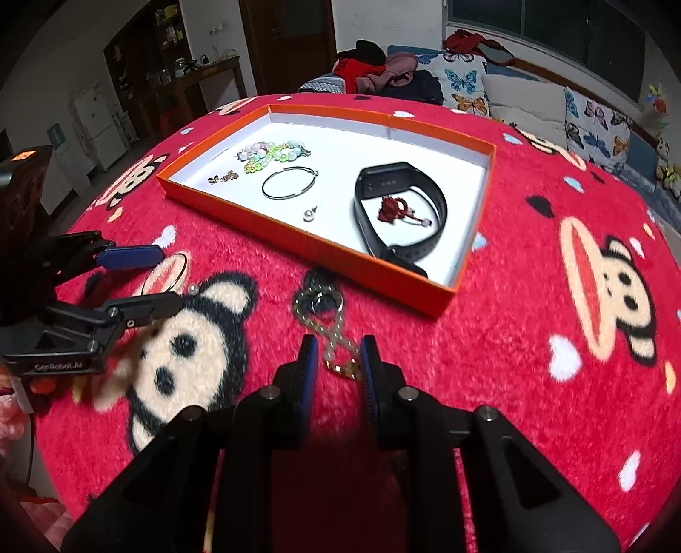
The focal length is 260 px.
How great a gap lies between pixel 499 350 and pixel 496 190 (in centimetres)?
15.8

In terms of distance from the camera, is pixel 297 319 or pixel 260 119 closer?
pixel 297 319

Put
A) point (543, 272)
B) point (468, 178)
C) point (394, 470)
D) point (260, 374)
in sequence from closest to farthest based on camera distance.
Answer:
point (394, 470) → point (260, 374) → point (543, 272) → point (468, 178)

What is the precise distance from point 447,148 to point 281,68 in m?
2.460

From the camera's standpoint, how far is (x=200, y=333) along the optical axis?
0.139 metres

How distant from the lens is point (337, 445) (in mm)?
101

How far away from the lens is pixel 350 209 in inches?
7.47

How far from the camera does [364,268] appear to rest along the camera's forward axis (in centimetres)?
13.3

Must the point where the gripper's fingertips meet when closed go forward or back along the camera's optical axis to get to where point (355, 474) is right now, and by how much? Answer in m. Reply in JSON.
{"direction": "back", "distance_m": 0.037}

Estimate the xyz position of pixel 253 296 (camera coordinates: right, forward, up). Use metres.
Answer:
(-0.053, 0.152, -0.012)

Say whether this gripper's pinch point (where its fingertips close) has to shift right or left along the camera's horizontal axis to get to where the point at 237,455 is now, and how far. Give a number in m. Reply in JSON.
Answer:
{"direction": "left", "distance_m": 0.027}

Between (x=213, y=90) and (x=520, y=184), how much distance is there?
3.054 m

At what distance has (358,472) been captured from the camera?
3.65 inches

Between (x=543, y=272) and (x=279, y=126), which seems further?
(x=279, y=126)

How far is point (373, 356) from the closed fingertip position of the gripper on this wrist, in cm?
2.9

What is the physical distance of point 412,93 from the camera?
107.0cm

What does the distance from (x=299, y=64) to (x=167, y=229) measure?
93.65 inches

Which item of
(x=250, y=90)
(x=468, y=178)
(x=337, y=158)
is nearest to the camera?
(x=468, y=178)

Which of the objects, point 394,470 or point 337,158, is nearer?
point 394,470

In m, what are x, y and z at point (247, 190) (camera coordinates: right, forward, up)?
(-0.086, 0.219, 0.079)

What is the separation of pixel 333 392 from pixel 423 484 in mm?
79

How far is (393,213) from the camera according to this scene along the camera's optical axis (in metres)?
0.175

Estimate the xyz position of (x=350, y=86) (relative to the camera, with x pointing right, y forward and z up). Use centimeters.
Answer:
(4.9, 107.7, 97.8)

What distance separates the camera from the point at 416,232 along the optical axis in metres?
0.173

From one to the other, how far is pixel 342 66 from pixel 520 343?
59.42 inches

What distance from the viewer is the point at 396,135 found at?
24.8cm

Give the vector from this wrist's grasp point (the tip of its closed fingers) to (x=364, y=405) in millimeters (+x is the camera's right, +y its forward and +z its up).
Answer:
(10, -16, -24)
